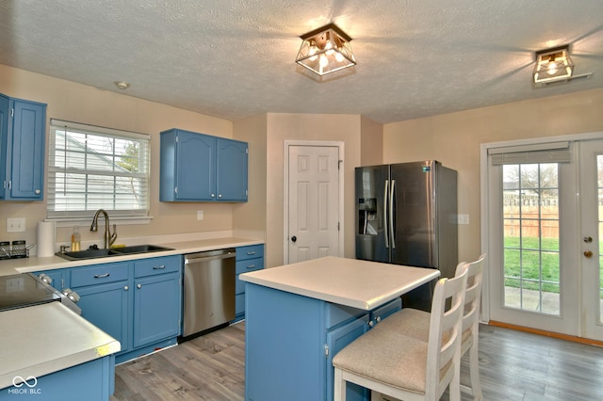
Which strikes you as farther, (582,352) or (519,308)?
(519,308)

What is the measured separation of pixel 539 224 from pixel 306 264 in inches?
106

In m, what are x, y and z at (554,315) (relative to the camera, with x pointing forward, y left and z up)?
(3.28, -2.57, -1.17)

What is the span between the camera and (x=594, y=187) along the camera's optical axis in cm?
312

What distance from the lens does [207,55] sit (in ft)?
7.91

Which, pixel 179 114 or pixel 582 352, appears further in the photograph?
pixel 179 114

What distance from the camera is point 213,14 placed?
1.91 metres

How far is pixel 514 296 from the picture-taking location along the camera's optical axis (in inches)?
138

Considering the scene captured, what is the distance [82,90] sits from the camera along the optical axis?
117 inches

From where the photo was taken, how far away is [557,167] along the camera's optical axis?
330cm

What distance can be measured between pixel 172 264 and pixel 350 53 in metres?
2.35

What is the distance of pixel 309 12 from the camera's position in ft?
6.15

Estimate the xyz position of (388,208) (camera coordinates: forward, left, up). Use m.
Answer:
(3.47, -0.94, -0.09)

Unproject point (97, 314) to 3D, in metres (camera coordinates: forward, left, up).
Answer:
(2.51, 1.59, -0.89)

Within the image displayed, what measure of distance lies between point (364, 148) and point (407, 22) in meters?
2.08

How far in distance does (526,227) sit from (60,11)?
14.3 feet

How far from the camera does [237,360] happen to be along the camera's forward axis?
8.94 ft

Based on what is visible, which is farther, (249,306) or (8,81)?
(8,81)

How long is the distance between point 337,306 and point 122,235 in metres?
2.55

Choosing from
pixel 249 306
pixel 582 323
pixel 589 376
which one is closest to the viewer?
pixel 249 306

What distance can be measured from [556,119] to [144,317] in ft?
14.4

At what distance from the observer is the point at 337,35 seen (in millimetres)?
2059

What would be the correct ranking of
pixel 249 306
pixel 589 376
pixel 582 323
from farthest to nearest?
1. pixel 582 323
2. pixel 589 376
3. pixel 249 306
